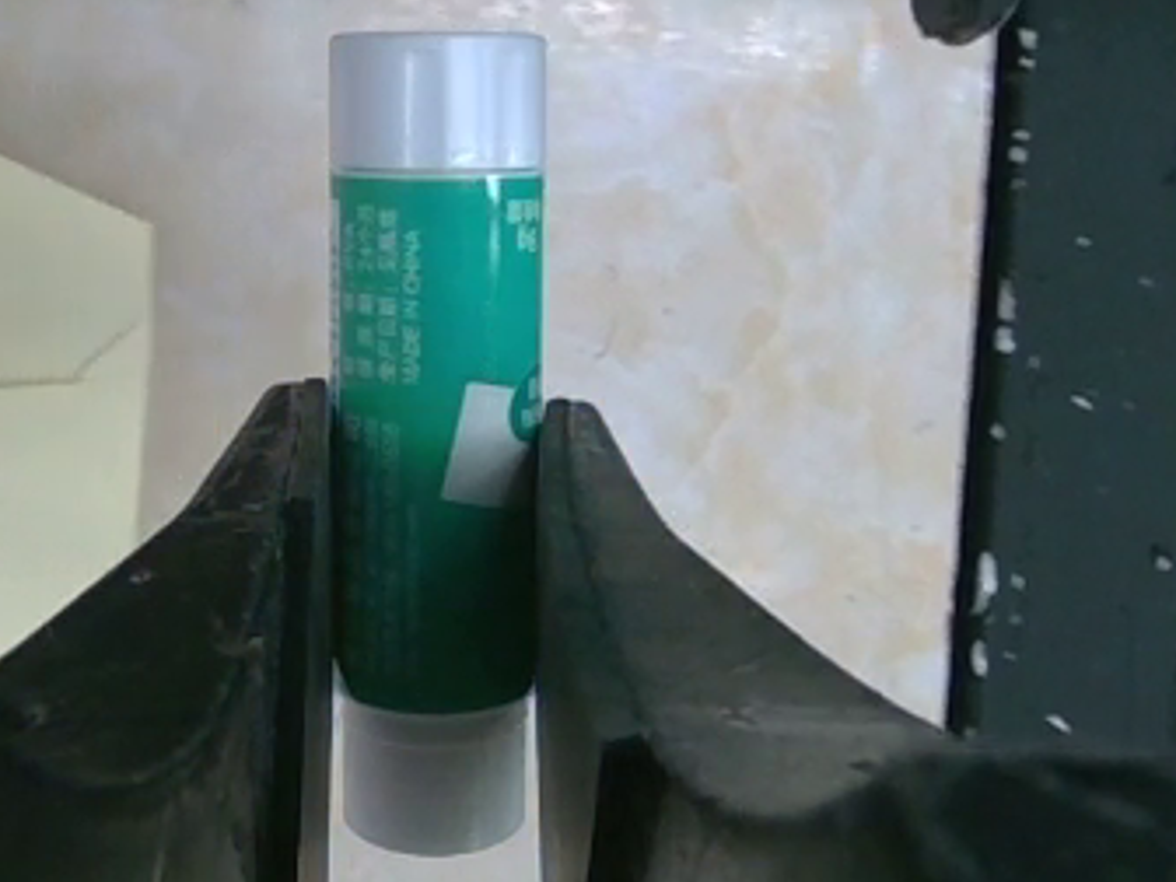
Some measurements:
The green label located at 435,229, length end to end?
(1) 1.8 inches
(2) 1.2 inches
1

If I drew a straight line from the green glue stick located at 435,96 to the green label located at 435,229, how long would it be?
0.4 inches.

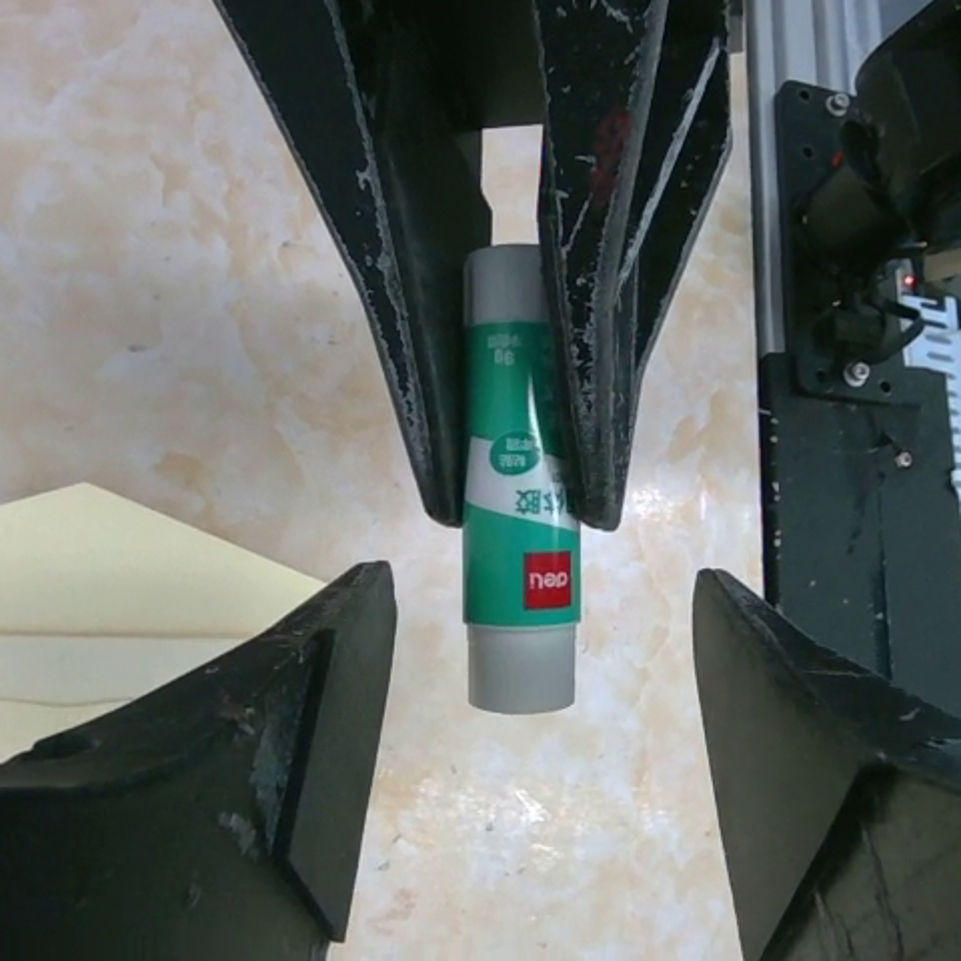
The green-and-white glue stick located at 519,521, length end to end?
(1) 2.9 inches
(2) 5.5 inches
1

